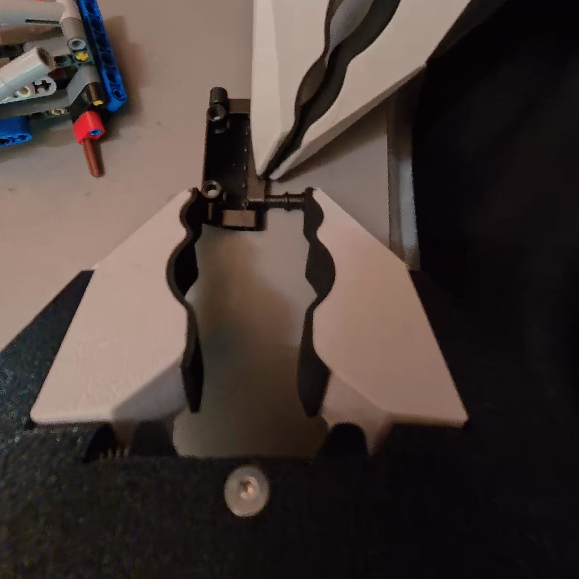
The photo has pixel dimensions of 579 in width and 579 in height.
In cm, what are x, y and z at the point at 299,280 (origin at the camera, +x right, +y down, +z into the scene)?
(0.3, -0.5, 14.8)

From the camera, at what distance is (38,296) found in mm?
142

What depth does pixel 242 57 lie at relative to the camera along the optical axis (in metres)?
0.156

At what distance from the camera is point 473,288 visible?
0.151 meters

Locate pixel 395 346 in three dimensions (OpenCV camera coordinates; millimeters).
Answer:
(20, 10, 80)

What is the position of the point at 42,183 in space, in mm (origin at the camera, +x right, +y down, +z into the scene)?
(-107, -46, 146)

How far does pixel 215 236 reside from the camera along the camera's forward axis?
148mm

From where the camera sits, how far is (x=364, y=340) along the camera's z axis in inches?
3.18

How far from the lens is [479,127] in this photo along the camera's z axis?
149 mm

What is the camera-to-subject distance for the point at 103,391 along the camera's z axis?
0.219 feet

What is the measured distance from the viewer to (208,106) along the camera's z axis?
6.02 inches

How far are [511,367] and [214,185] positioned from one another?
109 millimetres

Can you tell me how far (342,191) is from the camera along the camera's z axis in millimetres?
153

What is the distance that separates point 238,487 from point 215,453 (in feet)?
0.302
